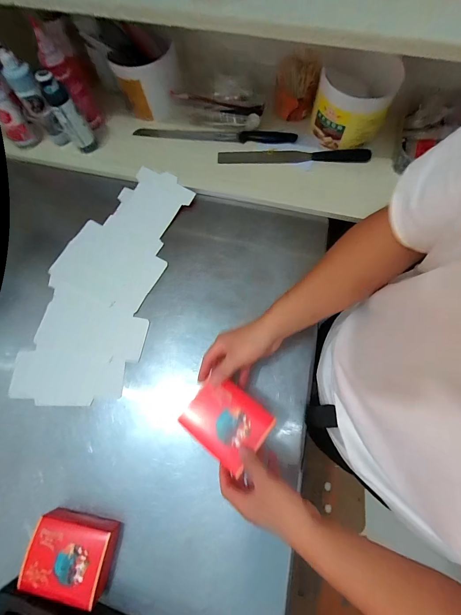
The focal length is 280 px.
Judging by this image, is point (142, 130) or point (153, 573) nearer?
point (153, 573)

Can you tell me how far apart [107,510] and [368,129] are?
83.6 centimetres

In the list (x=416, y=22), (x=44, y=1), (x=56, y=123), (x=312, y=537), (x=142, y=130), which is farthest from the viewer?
(x=142, y=130)

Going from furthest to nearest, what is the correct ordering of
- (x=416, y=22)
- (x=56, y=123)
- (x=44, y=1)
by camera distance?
(x=56, y=123) → (x=416, y=22) → (x=44, y=1)

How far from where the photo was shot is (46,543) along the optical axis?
0.395 meters

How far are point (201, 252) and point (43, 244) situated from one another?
47.7cm

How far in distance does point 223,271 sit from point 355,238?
26.3 cm

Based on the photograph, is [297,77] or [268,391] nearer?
[268,391]

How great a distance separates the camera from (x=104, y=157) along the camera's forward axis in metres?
0.625

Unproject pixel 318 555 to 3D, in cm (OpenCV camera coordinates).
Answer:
(8.7, 24.5, 27.6)

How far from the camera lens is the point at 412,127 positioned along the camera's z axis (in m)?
0.564

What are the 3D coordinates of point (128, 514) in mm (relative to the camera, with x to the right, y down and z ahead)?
(-162, 328, 442)

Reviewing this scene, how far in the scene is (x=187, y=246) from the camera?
56.9cm

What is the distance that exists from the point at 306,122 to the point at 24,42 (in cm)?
54.3

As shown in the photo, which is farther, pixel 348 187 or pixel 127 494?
pixel 348 187

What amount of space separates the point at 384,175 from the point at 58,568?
2.915 ft

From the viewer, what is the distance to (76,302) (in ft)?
1.759

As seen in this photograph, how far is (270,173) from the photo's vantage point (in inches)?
24.02

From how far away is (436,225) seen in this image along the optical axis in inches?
10.28

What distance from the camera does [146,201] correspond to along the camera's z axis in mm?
581

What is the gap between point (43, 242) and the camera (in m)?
0.741

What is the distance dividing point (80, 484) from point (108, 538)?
0.332 ft

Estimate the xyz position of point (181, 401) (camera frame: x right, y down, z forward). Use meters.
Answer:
(-0.087, 0.168, 0.495)
